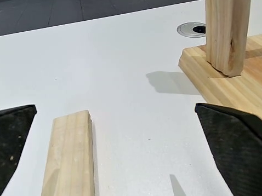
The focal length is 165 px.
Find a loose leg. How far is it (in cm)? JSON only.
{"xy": [67, 175], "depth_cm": 13.2}
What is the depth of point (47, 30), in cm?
40.2
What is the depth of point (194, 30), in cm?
32.7
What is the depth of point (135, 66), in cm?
26.7
